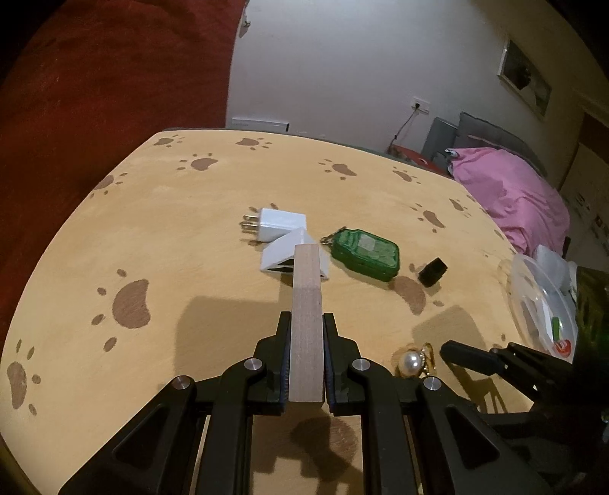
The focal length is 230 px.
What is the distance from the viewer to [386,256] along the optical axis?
8.26 inches

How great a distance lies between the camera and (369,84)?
1.262 meters

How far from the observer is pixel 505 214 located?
36.43 inches

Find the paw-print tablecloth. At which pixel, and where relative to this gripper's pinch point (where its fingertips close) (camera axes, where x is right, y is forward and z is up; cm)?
(190, 236), offset (-10.7, 7.1, 5.5)

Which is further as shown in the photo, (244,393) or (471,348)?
(471,348)

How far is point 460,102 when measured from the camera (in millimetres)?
1289

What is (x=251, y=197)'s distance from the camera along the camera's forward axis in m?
0.262

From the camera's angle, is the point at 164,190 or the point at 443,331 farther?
the point at 164,190

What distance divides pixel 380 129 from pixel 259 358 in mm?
1834

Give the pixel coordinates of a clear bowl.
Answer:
(533,301)

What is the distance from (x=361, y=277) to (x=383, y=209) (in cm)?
13.7

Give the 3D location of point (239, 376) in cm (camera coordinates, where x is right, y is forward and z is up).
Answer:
(-2.3, 7.2, -4.0)

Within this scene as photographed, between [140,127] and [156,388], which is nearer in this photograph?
[156,388]

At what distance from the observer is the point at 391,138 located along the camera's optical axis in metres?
1.552

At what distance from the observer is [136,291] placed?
149mm

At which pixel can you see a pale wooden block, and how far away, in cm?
(306,289), 12.1 cm

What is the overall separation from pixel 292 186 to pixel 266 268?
0.479 feet

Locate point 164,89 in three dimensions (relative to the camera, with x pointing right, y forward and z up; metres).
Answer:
(-0.345, 0.383, 0.414)

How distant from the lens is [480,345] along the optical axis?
0.181 meters

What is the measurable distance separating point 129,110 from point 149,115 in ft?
0.285

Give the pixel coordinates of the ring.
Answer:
[411, 364]
